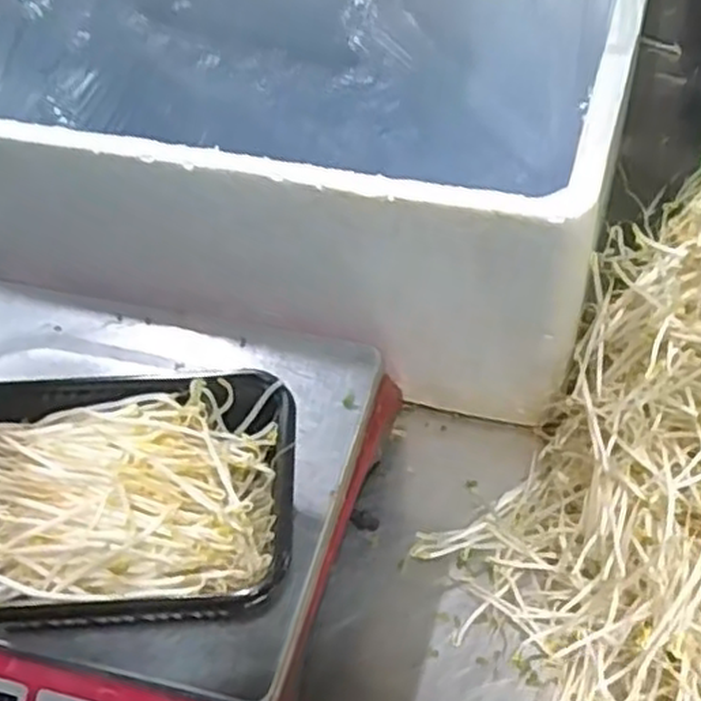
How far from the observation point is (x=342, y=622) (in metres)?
0.51

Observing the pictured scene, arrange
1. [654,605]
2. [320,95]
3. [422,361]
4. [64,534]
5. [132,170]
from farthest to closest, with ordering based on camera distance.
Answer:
[320,95], [422,361], [132,170], [654,605], [64,534]

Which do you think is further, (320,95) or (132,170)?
(320,95)

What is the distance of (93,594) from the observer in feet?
1.19

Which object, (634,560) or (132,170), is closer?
(634,560)

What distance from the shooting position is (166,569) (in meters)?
0.36

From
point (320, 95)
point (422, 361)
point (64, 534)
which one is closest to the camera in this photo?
point (64, 534)

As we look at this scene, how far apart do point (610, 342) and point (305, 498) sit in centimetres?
19.8

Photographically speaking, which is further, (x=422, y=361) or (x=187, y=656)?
(x=422, y=361)

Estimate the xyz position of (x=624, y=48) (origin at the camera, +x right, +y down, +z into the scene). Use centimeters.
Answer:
(16.3, -17.7, 49.6)

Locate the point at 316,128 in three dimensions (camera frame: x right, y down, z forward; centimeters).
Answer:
(-2.2, -15.4, 60.2)

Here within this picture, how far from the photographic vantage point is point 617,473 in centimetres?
45.5

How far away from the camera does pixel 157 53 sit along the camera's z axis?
621 millimetres

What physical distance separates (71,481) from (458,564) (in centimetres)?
24.7

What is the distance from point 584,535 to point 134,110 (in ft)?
1.32

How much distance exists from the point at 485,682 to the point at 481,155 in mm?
359

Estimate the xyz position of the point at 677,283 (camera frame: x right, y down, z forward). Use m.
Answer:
(0.181, -0.037, 0.448)

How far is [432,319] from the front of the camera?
50.9cm

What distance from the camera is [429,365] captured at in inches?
21.64

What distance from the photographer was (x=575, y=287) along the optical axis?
1.482 ft

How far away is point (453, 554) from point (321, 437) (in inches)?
5.00

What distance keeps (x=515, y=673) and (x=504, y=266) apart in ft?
0.78

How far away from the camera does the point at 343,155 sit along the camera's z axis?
0.60 metres
